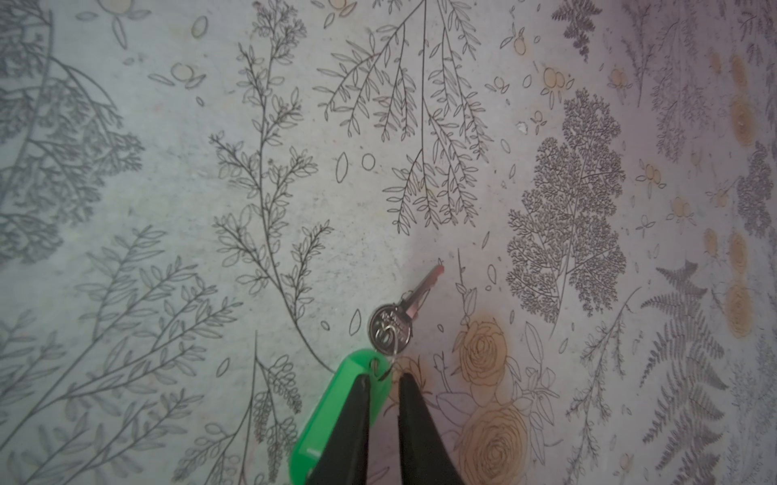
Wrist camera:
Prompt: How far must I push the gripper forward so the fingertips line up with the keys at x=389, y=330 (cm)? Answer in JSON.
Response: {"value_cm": 1.9}

